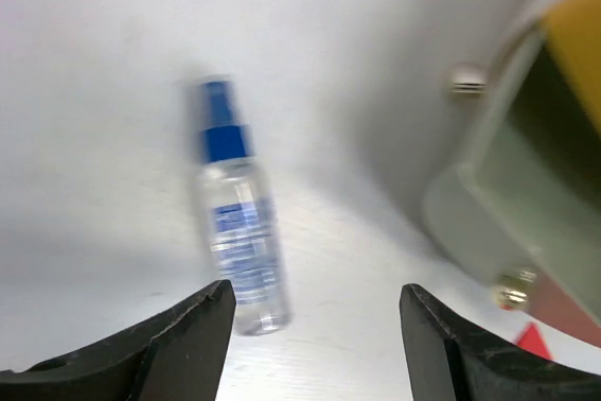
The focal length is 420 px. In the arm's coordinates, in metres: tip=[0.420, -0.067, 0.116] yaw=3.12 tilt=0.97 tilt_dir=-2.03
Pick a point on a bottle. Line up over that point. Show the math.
Bottle: at (243, 229)
Where the gripper would land: (245, 272)
Offset right in the picture ≈ -0.001 m
Offset up in the picture ≈ 0.022 m
Picture right, in the arm's axes = (cos(yaw), sin(yaw)) = (cos(3.12), sin(3.12)) = (-1.000, 0.022)
Picture up, in the arm's axes = (-sin(yaw), cos(yaw)) = (-0.022, -1.000)
Move = offset right × picture right + offset up × picture up = -0.001 × (-1.000, 0.022) + 0.022 × (-0.022, -1.000) = (0.001, -0.022) m
Target = tip + move = (0.420, -0.067) + (0.001, -0.022) = (0.421, -0.089) m
Length of the move = √(0.001² + (-0.022)²) = 0.022 m
Lined up to begin with (within 0.02 m)? 0.022 ≥ 0.02, so no
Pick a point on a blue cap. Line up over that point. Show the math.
Blue cap: at (224, 135)
Where the gripper would land: (245, 272)
Offset right in the picture ≈ -0.010 m
Offset up in the picture ≈ 0.068 m
Picture right, in the arm's axes = (cos(yaw), sin(yaw)) = (cos(3.12), sin(3.12)) = (-1.000, 0.022)
Picture up, in the arm's axes = (-sin(yaw), cos(yaw)) = (-0.022, -1.000)
Move = offset right × picture right + offset up × picture up = -0.010 × (-1.000, 0.022) + 0.068 × (-0.022, -1.000) = (0.009, -0.068) m
Target = tip + move = (0.420, -0.067) + (0.009, -0.068) = (0.429, -0.135) m
Length of the move = √(0.009² + (-0.068)²) = 0.069 m
Lined up to begin with (within 0.02 m)? 0.069 ≥ 0.02, so no
